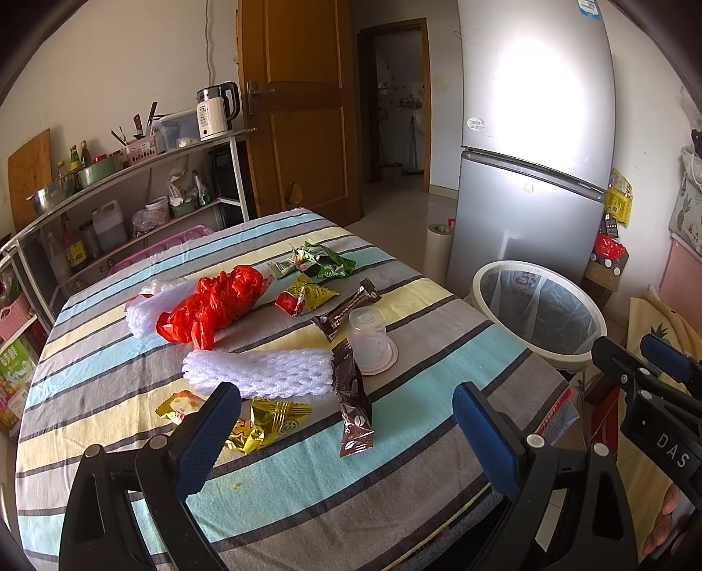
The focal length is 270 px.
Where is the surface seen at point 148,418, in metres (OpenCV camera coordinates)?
(-0.170, 0.094, 0.168)

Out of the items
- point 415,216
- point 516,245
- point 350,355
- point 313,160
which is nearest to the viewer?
point 350,355

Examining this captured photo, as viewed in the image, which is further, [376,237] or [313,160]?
[376,237]

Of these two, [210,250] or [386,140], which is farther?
[386,140]

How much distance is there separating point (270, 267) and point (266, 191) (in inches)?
44.25

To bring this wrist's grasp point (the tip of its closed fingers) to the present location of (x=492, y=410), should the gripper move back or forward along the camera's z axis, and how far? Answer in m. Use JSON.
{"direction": "back", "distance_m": 0.049}

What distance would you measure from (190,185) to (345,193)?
981mm

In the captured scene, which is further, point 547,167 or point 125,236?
point 125,236

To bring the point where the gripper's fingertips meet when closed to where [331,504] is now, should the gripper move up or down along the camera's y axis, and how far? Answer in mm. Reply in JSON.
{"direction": "down", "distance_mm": 81}

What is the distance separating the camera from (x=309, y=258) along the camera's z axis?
28.2 cm

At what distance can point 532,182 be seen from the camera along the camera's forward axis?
0.575 m

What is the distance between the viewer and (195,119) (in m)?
0.867

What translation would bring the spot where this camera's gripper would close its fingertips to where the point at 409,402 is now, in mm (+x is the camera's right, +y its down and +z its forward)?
(44, 34, 53)

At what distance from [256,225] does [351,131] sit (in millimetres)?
1375

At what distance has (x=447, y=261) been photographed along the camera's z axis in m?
1.118

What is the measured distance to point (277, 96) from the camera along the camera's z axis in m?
1.005

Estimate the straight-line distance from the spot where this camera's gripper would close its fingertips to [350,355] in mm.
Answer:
71

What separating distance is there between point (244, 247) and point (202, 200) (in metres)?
1.044

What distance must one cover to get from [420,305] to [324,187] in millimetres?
1453

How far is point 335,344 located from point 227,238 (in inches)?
13.70

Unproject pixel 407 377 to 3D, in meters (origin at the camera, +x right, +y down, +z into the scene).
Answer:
(0.046, 0.054, 0.202)

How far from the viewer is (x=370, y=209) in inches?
82.19

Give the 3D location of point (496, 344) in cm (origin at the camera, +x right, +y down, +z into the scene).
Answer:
(13.9, 3.4, 22.3)

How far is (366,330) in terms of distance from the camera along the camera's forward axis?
242 mm

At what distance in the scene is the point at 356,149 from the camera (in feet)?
5.092

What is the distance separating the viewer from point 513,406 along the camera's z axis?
0.169 meters

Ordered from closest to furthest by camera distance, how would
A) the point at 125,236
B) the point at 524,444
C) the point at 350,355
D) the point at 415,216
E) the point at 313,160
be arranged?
the point at 524,444 → the point at 350,355 → the point at 125,236 → the point at 313,160 → the point at 415,216
